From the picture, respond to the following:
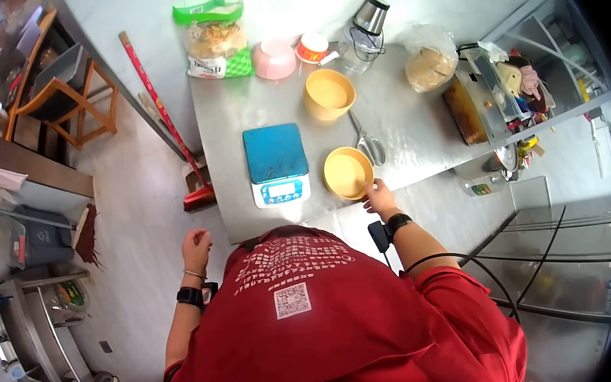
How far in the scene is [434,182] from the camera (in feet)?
5.462

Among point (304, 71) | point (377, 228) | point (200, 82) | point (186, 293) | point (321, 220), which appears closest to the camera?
point (186, 293)

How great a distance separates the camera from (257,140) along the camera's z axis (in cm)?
56.8

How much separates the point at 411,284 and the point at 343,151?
45.1cm

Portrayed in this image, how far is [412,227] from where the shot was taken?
441 millimetres

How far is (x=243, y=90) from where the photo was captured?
66.9cm

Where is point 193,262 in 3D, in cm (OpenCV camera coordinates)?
(-24.1, 15.5, 44.2)

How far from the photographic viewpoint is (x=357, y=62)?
0.767m

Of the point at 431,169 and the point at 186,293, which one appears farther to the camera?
the point at 431,169

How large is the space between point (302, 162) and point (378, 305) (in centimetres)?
44.5

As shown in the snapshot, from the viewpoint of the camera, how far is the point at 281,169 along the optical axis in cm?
56.7

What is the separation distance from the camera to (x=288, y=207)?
1.958 ft

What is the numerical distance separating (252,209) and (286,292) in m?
0.374

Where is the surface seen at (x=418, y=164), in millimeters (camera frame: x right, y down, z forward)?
(391, -94, 728)

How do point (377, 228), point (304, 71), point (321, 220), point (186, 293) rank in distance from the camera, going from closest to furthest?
1. point (186, 293)
2. point (377, 228)
3. point (304, 71)
4. point (321, 220)

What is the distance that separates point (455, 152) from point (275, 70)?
0.746 metres

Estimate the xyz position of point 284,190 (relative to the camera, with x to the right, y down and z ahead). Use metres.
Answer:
(-0.053, -0.001, 0.589)

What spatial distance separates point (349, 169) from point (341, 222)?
2.791ft

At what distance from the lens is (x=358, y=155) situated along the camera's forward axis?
0.637 metres

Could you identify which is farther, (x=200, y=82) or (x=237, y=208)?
(x=200, y=82)

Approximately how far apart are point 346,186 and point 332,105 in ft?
0.770

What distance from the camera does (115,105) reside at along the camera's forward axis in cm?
123.9

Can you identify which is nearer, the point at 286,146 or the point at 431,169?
the point at 286,146
